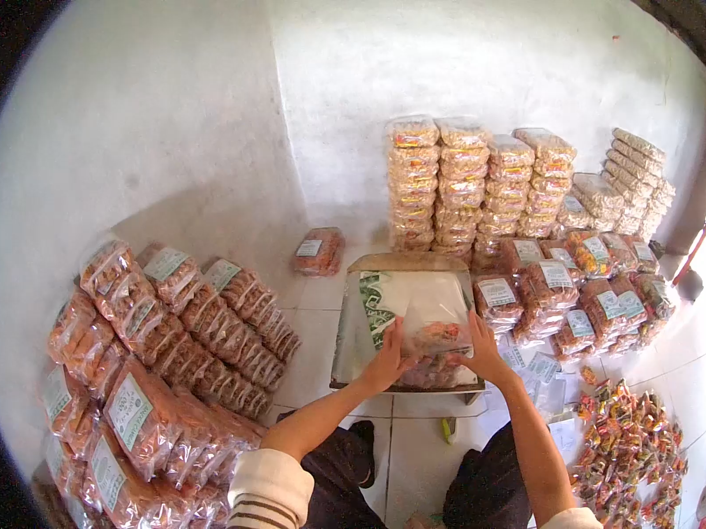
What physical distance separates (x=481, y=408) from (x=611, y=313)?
525 mm

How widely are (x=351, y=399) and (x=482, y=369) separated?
0.220 meters

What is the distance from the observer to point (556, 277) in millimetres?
619

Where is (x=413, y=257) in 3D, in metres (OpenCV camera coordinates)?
(0.186, -0.022, 0.826)

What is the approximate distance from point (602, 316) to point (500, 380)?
1.941 ft

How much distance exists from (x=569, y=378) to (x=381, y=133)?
112.7 cm

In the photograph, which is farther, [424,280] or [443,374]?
[424,280]

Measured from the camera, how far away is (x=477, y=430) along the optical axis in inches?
24.17

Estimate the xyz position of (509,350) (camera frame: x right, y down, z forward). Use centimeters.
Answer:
(52.7, 29.2, 77.3)

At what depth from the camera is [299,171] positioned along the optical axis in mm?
1096

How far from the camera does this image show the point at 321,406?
14.15 inches

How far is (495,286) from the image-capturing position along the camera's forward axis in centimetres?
74.0

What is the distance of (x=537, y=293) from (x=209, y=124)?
1076mm

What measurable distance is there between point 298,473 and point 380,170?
1.051m

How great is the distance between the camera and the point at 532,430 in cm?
26.6

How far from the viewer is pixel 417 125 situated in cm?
75.4

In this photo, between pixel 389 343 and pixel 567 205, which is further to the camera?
pixel 567 205

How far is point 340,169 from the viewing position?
1.088 metres

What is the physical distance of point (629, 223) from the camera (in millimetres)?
669

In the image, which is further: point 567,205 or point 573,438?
point 567,205

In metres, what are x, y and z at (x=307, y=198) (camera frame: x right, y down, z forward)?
(-0.208, -0.298, 1.198)
